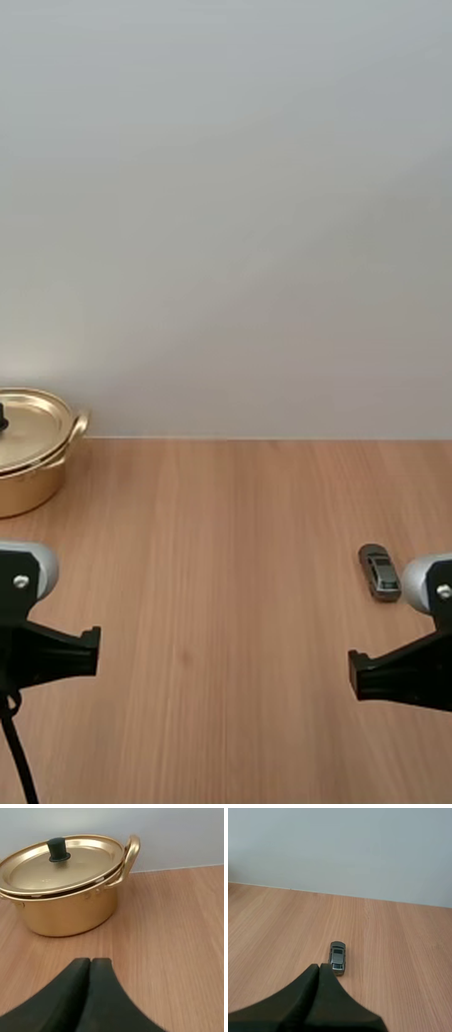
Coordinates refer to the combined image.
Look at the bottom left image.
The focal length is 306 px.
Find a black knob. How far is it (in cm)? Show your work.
Position in the image: (58, 849)
Edges: (54, 838), (60, 861)
Span in the image = √((60 − 54)² + (861 − 838)²) = 24 px
Actual span ≈ 2.9 cm
Distance = focal length × actual span ÷ span in the image = 306 × 2.9 ÷ 24 = 37.0 cm
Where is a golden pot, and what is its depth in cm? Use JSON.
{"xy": [64, 893], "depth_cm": 32.5}
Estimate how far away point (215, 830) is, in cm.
45.4
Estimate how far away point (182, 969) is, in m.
0.30
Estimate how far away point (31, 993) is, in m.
0.30
